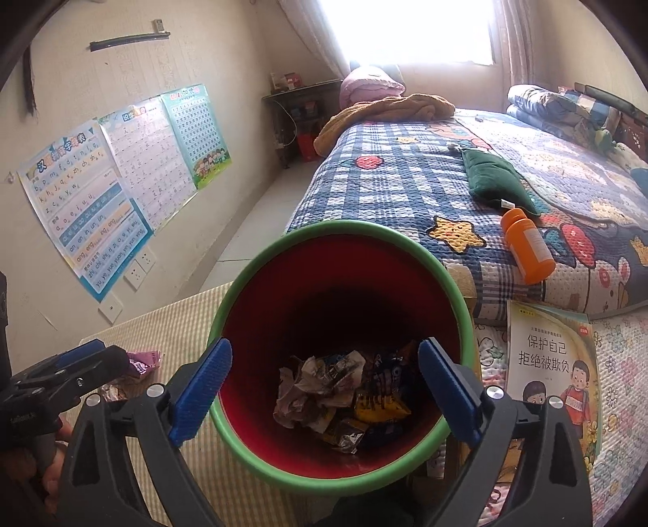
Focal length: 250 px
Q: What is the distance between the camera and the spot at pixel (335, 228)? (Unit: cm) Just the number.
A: 25.2
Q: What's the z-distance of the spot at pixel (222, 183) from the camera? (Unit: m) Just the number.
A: 1.372
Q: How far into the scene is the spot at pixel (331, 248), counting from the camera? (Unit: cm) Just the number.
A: 27.4
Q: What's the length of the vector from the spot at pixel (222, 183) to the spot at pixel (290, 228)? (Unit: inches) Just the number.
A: 46.5
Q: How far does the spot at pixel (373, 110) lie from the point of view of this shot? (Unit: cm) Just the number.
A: 105.1
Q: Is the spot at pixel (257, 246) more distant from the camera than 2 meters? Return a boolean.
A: False
